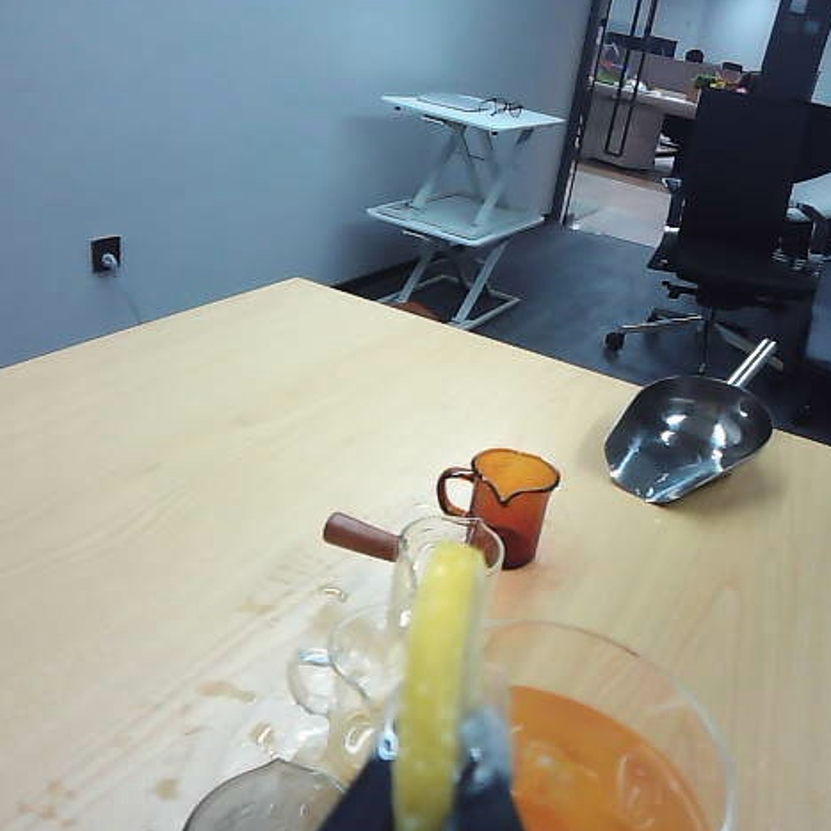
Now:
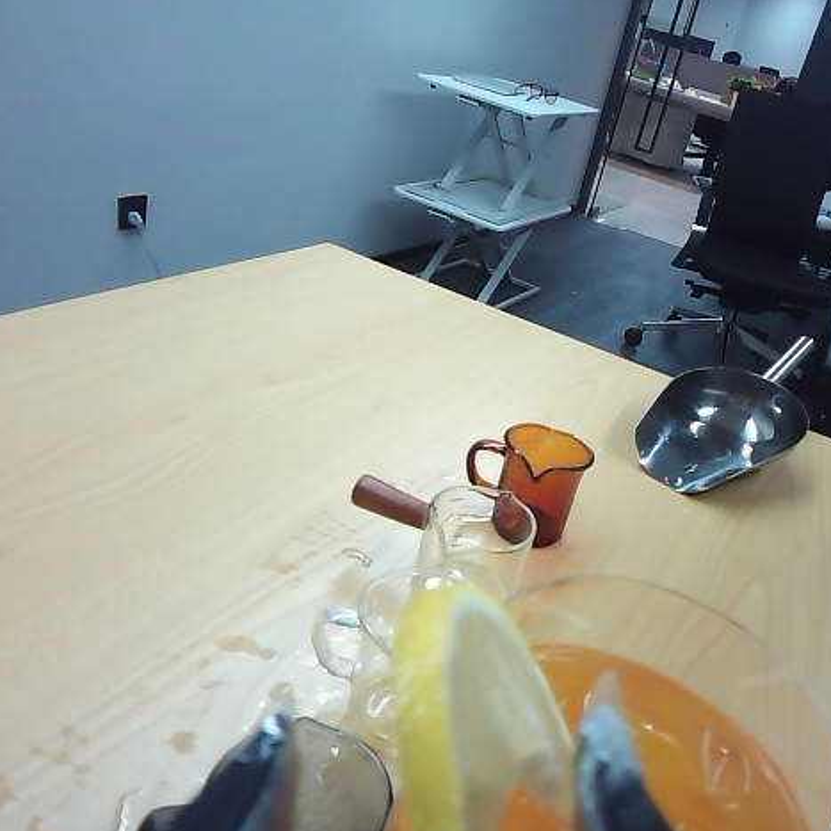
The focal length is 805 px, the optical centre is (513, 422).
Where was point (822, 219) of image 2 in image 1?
[793, 211]
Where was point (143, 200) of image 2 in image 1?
[116, 241]
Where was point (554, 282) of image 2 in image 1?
[533, 291]
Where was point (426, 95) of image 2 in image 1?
[392, 117]
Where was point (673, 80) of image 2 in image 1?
[637, 82]
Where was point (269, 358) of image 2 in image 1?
[241, 399]
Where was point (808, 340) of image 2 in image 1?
[770, 343]
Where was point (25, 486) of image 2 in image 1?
[4, 548]
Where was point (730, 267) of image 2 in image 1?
[704, 266]
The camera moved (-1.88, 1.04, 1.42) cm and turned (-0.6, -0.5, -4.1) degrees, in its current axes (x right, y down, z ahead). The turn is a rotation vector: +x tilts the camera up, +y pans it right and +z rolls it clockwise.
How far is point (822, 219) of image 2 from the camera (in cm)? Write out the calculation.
Match in image 1: (793, 211)
Lens distortion: small
Without the rotation = (793, 211) rotated by (0.6, 0.5, 4.1) degrees = (816, 222)
Shift in x = 816 - 822 = -6 px, too small to triangulate
Estimated depth: about 318.4 cm
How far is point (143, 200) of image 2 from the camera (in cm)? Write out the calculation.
Match in image 1: (116, 241)
Lens distortion: small
Without the rotation = (116, 241) rotated by (0.6, 0.5, 4.1) degrees = (138, 205)
Shift in x = 138 - 143 = -5 px, too small to triangulate
Estimated depth: about 209.0 cm
